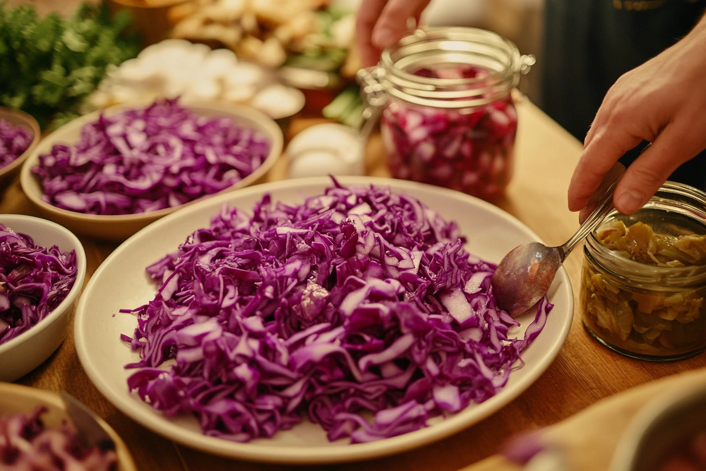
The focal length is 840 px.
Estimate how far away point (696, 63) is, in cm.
43.1
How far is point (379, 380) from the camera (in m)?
0.47
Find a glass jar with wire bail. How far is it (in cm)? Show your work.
Location: (448, 107)
Opposite edges: (426, 29), (473, 195)
Size in the image = sqrt((473 - 426)^2 + (195 - 29)^2) = 173 px
Physical size: about 12.9 cm
Distance from the camera = focal length * physical size / size in the image = 840 * 12.9 / 173 = 62.6 cm
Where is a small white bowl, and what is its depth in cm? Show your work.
Location: (140, 219)
Opposite edges: (30, 200), (280, 132)
Size in the image = sqrt((280 - 30)^2 + (200 - 132)^2) = 259 px
Physical size: about 19.6 cm
Distance from the camera = focal length * physical size / size in the image = 840 * 19.6 / 259 = 63.6 cm
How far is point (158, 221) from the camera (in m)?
0.58
